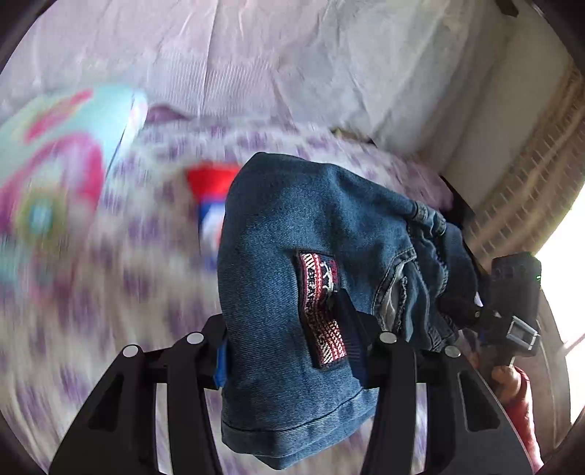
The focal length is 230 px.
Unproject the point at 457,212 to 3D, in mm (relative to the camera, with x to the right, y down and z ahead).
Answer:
(635, -109, 681)

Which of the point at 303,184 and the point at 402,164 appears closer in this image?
the point at 303,184

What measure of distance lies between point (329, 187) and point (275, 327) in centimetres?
8.6

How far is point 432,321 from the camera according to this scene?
15.8cm

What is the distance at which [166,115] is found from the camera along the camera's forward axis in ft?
1.373

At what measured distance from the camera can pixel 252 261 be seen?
0.099 meters

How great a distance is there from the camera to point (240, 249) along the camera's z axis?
0.101 metres

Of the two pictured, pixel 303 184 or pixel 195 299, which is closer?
pixel 303 184

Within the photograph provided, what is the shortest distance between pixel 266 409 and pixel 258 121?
0.523 m

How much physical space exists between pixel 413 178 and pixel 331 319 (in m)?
0.726

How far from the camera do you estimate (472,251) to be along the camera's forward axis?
1.944 ft

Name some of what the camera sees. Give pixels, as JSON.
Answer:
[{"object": "red sleeve", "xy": [524, 416]}]

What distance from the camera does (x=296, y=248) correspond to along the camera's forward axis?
0.110 metres

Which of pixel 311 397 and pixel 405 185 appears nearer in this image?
pixel 311 397

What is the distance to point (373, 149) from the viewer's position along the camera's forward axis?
0.584 meters

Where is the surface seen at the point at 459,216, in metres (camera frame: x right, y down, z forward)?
(0.637, -0.091, 0.672)

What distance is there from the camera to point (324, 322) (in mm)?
100

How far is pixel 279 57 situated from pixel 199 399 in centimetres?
54.4
